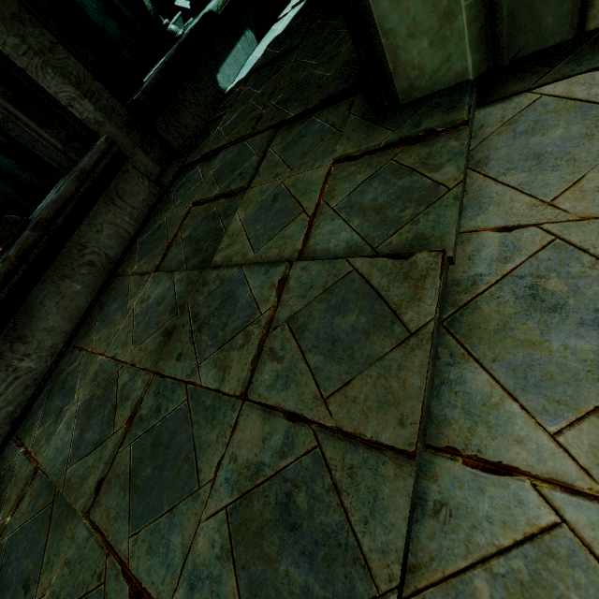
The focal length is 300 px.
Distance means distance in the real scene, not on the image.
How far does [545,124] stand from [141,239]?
3.37 meters

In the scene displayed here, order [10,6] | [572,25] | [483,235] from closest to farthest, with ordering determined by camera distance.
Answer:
1. [483,235]
2. [572,25]
3. [10,6]

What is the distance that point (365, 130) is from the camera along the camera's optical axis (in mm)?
1923

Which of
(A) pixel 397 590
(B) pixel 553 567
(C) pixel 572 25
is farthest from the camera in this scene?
(C) pixel 572 25

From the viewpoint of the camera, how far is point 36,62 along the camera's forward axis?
2.67 metres

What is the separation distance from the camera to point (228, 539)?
112 centimetres

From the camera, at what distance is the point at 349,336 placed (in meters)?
1.26

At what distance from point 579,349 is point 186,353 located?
1748mm

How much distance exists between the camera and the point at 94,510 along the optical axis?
160 cm

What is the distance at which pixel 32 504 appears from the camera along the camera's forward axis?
190 centimetres

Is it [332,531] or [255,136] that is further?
[255,136]

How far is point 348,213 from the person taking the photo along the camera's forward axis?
5.54 feet

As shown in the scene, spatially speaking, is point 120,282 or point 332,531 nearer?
point 332,531

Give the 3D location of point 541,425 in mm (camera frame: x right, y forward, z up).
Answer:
(707, 875, -368)

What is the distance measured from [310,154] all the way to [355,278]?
1275 mm

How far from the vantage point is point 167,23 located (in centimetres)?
365

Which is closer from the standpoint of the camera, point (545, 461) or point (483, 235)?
point (545, 461)

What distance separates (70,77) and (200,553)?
3991 mm

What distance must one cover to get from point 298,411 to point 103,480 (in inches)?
51.6

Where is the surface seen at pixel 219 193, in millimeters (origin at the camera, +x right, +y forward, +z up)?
(-717, 2682, 951)

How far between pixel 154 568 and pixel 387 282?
1.54 m

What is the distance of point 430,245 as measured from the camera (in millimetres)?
1300

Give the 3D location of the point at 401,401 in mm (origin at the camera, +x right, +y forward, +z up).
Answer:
(350, 1022, -347)
